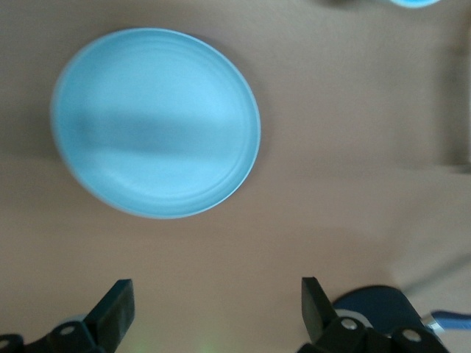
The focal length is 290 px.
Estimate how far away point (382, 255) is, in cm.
43.6
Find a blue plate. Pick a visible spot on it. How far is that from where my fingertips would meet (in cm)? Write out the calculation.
Where the fingertips would meet: at (218, 281), depth ≈ 16.4 cm
Blue plate: at (156, 120), depth ≈ 29.5 cm
Forward = object depth - fingertip depth = 29.5 - 16.4 = 13.1 cm
Right of the fingertips ≈ -7.3 cm
Down from the fingertips ≈ -11.9 cm
Total distance = √(forward² + right² + down²) = √(13.1² + (-7.3)² + (-11.9)²) = 19.1 cm
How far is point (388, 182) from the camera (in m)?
0.365
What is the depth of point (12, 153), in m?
0.299
